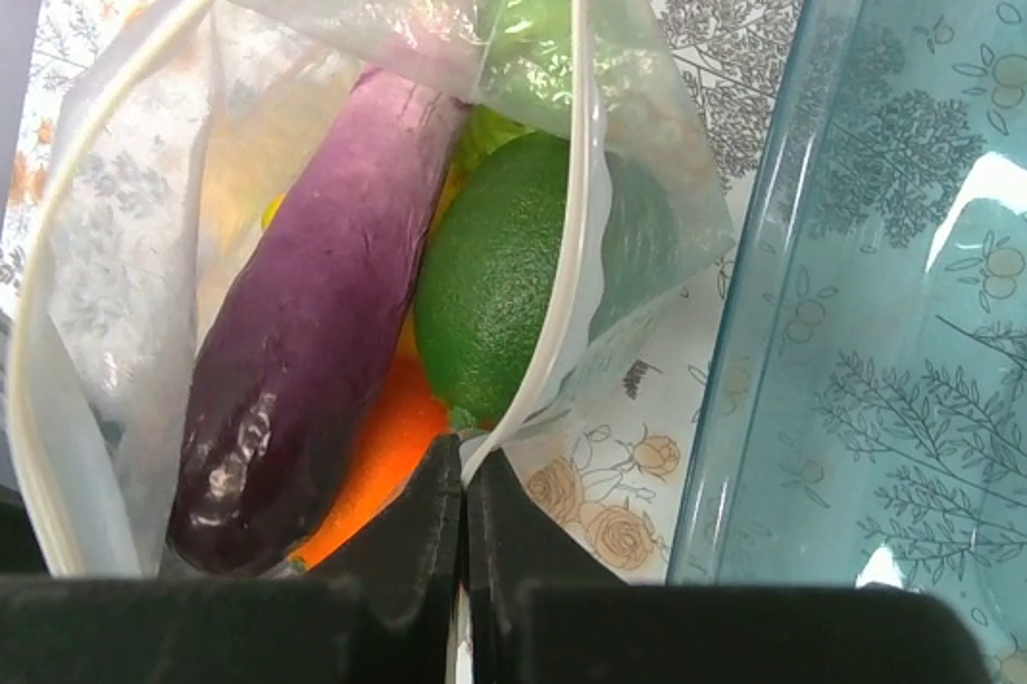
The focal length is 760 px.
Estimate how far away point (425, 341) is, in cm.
17.8
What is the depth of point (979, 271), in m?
0.244
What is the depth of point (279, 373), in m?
0.160
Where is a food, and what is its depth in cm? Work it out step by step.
Pixel: (300, 346)
Opposite edges: (229, 293), (391, 359)
Size in the image = √((391 - 229)² + (359 - 293)²) = 175 px
True size ≈ 3.9 cm
Distance from the camera = focal length · true size / size in the image = 760 · 3.9 / 175 = 16.9 cm
